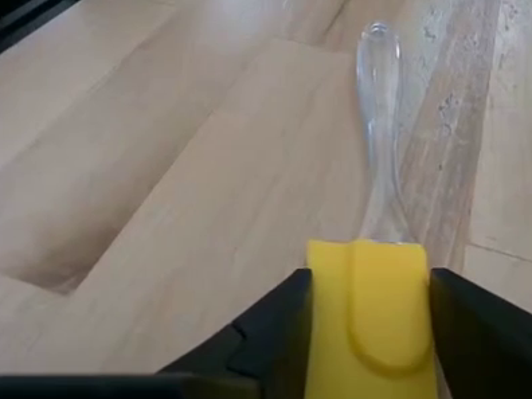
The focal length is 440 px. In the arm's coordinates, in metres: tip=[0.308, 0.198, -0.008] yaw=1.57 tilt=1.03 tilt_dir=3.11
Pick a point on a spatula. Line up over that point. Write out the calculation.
Spatula: at (364, 302)
Where the gripper would land: (370, 287)
Error right in the picture: about -0.003 m
Error up in the picture: about -0.007 m
Picture right, in the arm's axes = (cos(yaw), sin(yaw)) = (cos(1.57), sin(1.57)) = (0.001, 1.000)
Picture up, in the arm's axes = (-sin(yaw), cos(yaw)) = (-1.000, 0.001)
Move = error right * picture right + error up * picture up = -0.003 * (0.001, 1.000) + (-0.007) * (-1.000, 0.001) = (0.007, -0.003) m
Target = tip + move = (0.308, 0.198) + (0.007, -0.003) = (0.315, 0.195) m
Length of the move = sqrt(0.007^2 + (-0.003)^2) = 0.008 m
Lined up before the move (within 0.02 m)? 0.008 < 0.02, so yes
